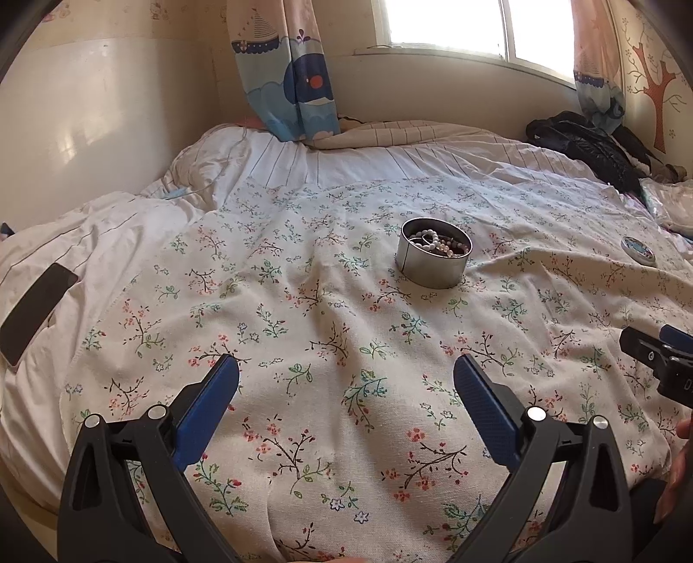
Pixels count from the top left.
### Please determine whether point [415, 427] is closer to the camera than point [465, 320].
yes

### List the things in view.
A bed with a floral cover, a round metal tin of beads, a dark phone-like slab, a small round lidded object, a black bag-like bundle, curtains, a window and gripper jaws.

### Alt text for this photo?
Black and blue gripper jaws in front of a bed with a round tin of beads on it.

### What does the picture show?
It shows a bed by a bright window, seen past gripper jaws, with a few items lying on its flower-patterned cover.

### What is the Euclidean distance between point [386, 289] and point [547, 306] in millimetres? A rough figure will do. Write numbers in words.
two hundred seventeen millimetres

